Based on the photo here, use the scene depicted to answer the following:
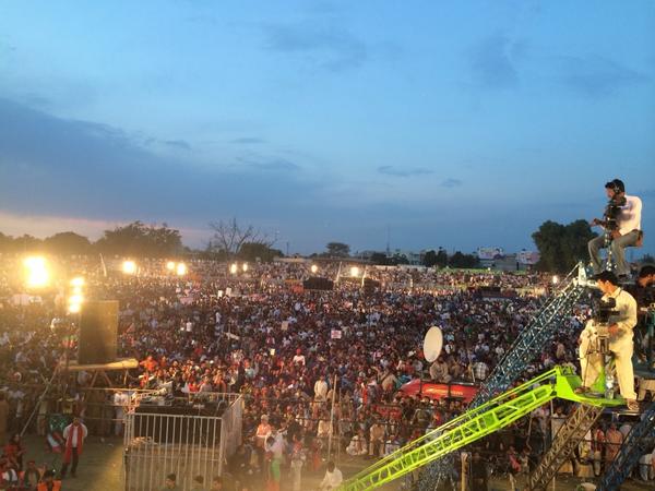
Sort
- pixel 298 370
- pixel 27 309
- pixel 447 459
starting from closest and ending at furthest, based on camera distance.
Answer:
pixel 447 459 → pixel 298 370 → pixel 27 309

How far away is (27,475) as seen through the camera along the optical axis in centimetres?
911

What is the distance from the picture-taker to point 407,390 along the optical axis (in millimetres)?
14180

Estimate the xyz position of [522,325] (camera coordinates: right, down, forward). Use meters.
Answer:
(8.51, 3.50, 24.70)

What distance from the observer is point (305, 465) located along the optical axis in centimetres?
1191

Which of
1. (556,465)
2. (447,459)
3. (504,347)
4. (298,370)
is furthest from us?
(504,347)

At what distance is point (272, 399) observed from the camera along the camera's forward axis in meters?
11.9

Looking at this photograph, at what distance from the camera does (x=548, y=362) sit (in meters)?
18.1

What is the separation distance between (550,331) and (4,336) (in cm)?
1936

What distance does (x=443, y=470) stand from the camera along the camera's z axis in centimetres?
1030

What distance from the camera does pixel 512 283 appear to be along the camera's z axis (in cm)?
5688

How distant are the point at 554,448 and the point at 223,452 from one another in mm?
5336

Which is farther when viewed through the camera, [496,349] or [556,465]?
[496,349]

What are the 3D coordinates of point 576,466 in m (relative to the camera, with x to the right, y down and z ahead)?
(5.22, 4.63, 11.84)

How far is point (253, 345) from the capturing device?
20.8m

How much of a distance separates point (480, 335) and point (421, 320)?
407 centimetres

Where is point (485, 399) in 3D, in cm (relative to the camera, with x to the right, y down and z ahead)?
(290, 284, 1039)

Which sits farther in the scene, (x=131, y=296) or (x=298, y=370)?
(x=131, y=296)

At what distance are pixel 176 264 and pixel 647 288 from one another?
3446cm

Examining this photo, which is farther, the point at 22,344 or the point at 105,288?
the point at 105,288

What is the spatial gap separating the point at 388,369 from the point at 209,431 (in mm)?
7960

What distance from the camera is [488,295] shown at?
4050 cm

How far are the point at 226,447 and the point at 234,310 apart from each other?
16963 millimetres
